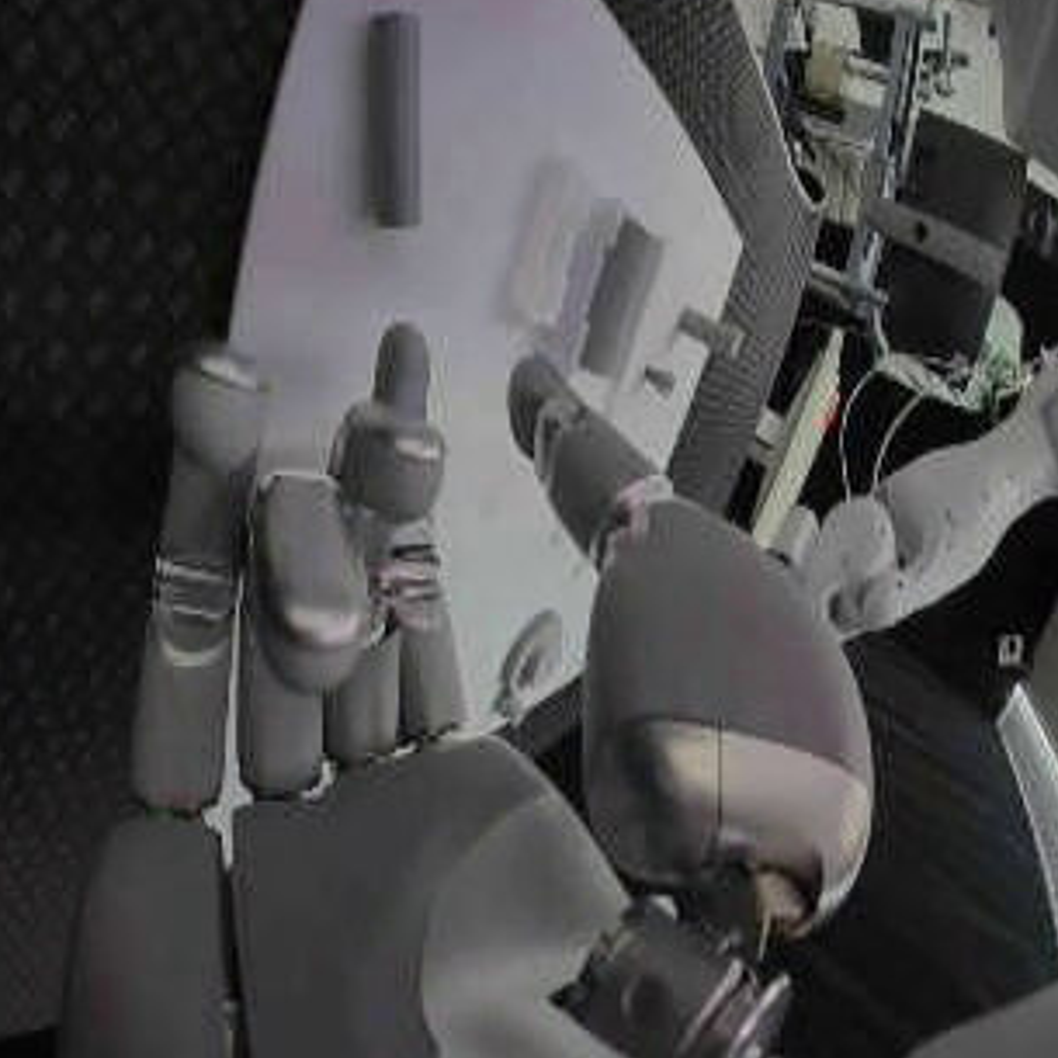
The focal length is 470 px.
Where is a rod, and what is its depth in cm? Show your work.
Pixel: (393, 119)
Edges: (391, 12), (391, 227)
Apparent size = 227 - 12 = 215 px
True size ~ 5.1 cm
Distance from the camera = focal length * true size / apparent size = 470 * 5.1 / 215 = 11.1 cm
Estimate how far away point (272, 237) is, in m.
0.122
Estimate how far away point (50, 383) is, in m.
0.097
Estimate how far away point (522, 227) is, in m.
0.182
